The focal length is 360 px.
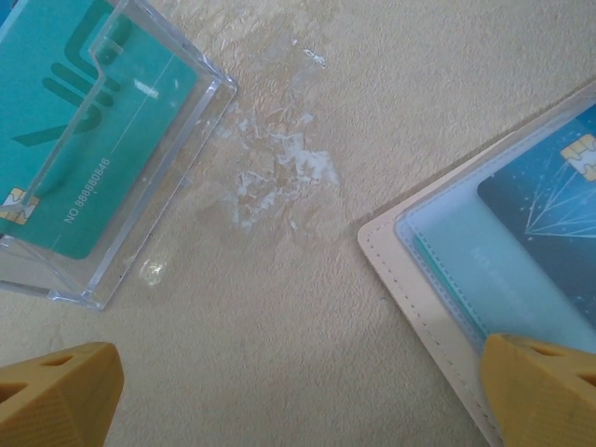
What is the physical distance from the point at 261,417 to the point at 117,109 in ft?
0.386

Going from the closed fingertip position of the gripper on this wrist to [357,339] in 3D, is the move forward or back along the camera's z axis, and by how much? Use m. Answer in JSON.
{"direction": "forward", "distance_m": 0.020}

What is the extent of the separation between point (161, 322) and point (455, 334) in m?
0.100

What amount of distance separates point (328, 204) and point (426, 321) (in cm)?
4.8

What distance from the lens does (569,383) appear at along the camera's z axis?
66mm

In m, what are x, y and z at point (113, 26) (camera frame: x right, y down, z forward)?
(-0.062, -0.067, 0.124)

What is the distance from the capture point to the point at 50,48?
0.117 meters

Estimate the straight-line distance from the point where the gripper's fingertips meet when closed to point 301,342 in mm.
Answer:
25

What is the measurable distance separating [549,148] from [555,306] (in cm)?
4.5

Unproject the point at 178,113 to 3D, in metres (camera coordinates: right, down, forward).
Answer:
(-0.046, -0.043, 0.143)

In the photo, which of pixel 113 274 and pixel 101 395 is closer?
pixel 101 395

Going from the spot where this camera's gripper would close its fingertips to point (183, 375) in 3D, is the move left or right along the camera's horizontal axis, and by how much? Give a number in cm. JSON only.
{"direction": "left", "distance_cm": 4.0}

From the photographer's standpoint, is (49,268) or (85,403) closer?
(85,403)

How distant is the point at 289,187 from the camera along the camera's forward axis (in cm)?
13.1

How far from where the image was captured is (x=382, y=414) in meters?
0.107

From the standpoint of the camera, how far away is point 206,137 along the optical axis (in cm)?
14.5

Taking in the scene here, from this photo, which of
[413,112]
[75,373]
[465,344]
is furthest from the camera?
[413,112]

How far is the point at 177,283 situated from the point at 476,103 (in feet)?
0.399

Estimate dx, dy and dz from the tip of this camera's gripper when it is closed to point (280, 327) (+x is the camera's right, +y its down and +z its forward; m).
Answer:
(-0.005, 0.001, 0.027)

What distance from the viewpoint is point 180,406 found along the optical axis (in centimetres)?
12.5

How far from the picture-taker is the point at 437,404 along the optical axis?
103 millimetres

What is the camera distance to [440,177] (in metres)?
0.117

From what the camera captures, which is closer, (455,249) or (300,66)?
(455,249)

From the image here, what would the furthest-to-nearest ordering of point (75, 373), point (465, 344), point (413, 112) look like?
point (413, 112)
point (465, 344)
point (75, 373)

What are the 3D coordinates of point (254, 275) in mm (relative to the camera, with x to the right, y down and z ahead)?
(-14, 19, 127)

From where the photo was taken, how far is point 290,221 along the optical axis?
128mm

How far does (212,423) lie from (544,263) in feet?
0.370
